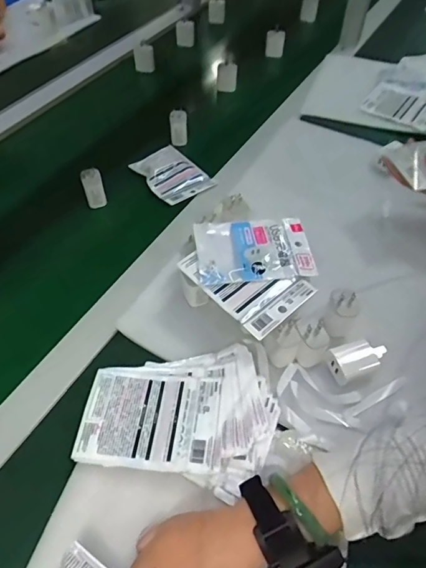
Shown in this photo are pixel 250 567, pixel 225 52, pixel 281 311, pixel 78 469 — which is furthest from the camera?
pixel 225 52

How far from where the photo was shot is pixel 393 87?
849 millimetres

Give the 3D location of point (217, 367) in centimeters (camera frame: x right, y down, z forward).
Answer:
(0.5, 9.2, 47.1)

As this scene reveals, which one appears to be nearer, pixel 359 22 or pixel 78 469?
pixel 78 469

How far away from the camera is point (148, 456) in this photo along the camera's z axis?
41.9 centimetres

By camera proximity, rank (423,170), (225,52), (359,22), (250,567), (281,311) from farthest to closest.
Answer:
(225,52) > (359,22) > (423,170) > (281,311) > (250,567)

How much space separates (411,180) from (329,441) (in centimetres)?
34.4

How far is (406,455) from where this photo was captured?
373mm

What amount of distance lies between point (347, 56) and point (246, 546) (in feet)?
3.33

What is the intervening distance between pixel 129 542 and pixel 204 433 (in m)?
0.12

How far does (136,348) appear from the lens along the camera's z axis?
0.51m

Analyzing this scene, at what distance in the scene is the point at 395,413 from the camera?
17.91 inches

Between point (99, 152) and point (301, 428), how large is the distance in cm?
54.9

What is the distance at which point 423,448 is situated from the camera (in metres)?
0.37

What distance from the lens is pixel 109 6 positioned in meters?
1.27

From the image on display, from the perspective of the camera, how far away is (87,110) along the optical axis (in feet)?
3.14

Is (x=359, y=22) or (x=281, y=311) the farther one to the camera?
(x=359, y=22)

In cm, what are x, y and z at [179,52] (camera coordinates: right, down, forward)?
(-8.5, -58.0, 106.3)

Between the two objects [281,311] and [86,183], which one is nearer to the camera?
[281,311]

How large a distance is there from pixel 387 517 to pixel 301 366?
17.1 centimetres

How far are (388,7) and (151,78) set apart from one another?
0.74 metres

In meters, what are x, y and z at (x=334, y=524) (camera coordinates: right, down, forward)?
(0.101, 0.199, 0.354)

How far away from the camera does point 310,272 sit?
0.50 meters
